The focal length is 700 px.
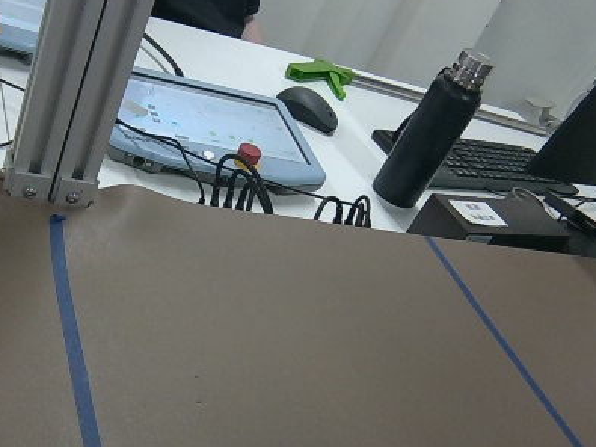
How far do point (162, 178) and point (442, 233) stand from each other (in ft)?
1.217

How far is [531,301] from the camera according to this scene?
743 millimetres

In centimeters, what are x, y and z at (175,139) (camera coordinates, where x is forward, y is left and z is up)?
(85.4, 15.0, 10.3)

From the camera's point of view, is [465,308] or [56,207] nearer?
[56,207]

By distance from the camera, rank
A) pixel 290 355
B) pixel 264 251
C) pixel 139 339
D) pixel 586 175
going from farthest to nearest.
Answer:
1. pixel 586 175
2. pixel 264 251
3. pixel 290 355
4. pixel 139 339

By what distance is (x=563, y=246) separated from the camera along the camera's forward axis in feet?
3.440

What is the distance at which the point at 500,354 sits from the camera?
2.090ft

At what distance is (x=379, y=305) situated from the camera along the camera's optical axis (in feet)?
2.014

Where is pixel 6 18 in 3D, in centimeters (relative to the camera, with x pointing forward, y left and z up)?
(91.0, 38.5, 27.1)

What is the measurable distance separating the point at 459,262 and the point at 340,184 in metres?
0.307

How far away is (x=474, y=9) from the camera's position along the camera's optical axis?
227.7 cm

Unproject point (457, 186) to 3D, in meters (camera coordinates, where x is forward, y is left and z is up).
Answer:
(1.171, -0.257, 0.059)

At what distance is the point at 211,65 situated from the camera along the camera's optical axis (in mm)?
1163

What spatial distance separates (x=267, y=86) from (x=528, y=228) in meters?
0.479

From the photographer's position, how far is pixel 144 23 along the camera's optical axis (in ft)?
1.518

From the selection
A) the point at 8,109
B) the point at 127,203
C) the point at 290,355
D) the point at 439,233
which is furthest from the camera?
the point at 439,233

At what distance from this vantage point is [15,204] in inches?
19.74

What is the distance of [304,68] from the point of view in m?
1.281

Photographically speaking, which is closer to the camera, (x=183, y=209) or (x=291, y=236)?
(x=183, y=209)

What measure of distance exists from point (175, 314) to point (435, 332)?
24.4cm

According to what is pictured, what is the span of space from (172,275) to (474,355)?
0.900ft

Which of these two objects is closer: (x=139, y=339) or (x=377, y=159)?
(x=139, y=339)

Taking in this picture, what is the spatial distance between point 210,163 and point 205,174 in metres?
0.024
